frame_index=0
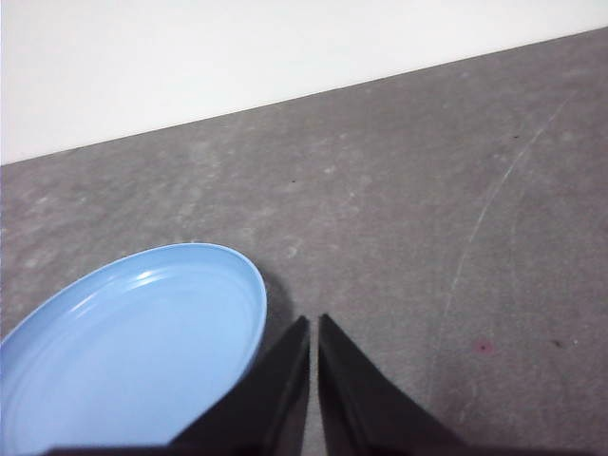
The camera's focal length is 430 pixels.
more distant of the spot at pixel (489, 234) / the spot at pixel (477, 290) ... The spot at pixel (489, 234)
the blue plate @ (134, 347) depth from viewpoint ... 0.305 m
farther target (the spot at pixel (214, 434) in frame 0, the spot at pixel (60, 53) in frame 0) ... The spot at pixel (60, 53) in frame 0
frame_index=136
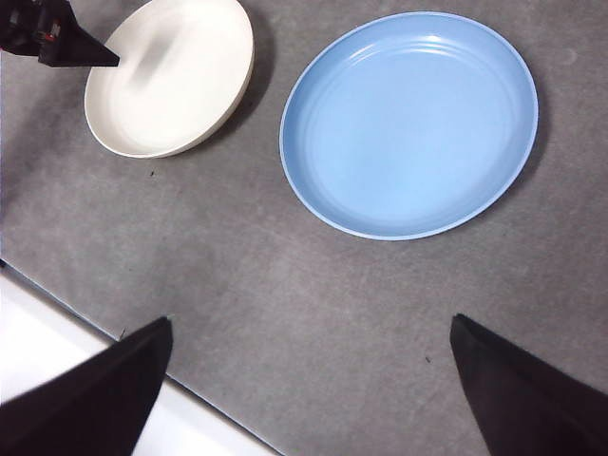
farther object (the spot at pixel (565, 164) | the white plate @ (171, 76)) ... The white plate @ (171, 76)
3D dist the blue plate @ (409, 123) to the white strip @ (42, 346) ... 0.397 m
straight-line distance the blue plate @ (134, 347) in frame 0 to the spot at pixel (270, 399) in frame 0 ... 0.260 m
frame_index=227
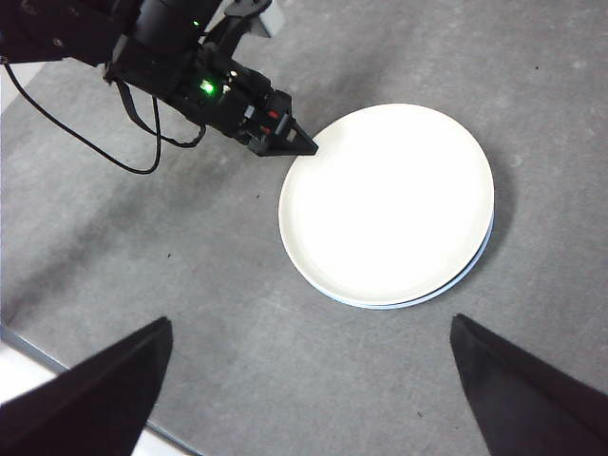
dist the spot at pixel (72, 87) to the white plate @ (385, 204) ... 0.586 m
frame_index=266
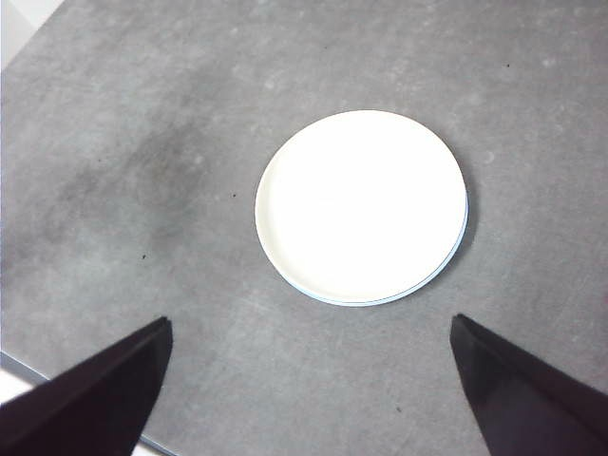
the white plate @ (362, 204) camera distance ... 0.445 m
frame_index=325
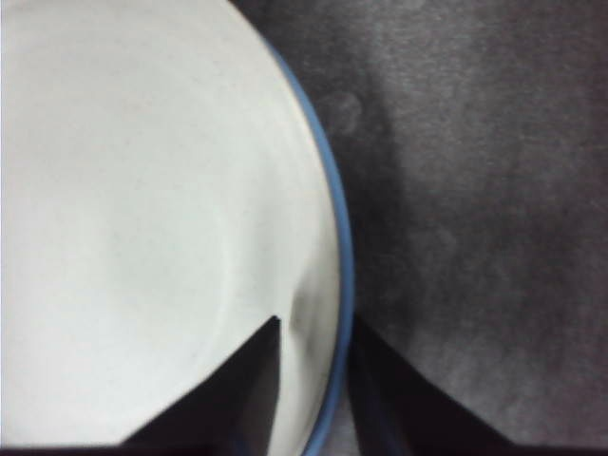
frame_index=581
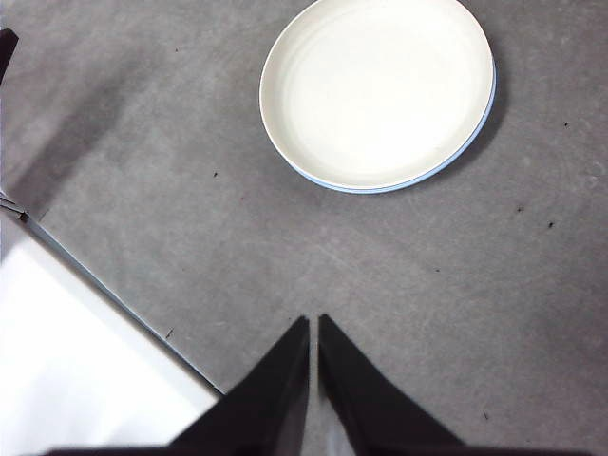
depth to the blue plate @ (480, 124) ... 0.339 m
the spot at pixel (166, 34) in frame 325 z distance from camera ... 0.138 m
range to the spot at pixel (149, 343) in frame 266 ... 0.107 m
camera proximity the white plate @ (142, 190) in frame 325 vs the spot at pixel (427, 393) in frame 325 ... The spot at pixel (427, 393) in frame 325
